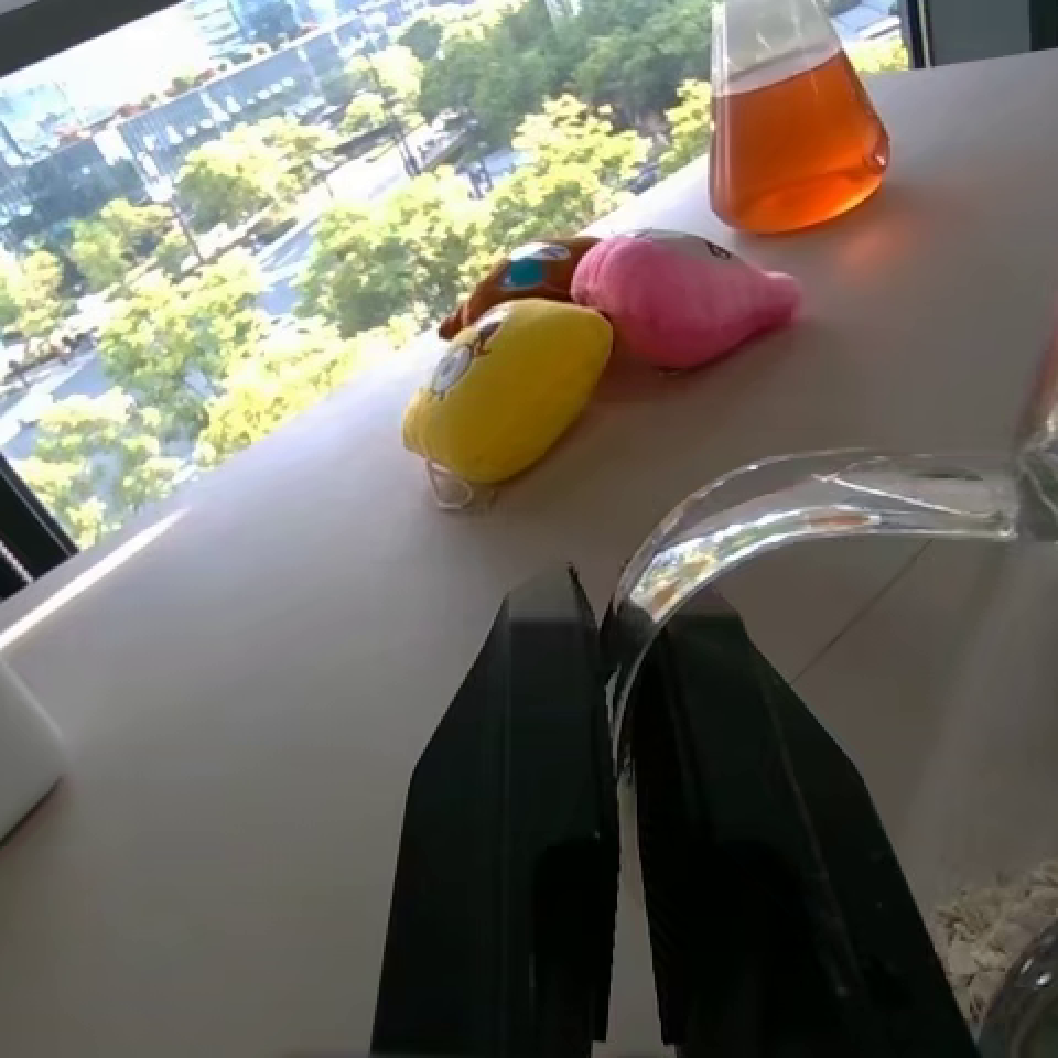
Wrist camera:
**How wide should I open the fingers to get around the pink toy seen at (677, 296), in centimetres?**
It's about 5.4 cm across.

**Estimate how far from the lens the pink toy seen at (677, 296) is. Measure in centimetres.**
It's roughly 35.3 cm from the lens.

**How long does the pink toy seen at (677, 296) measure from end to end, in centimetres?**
8.2 cm or so.

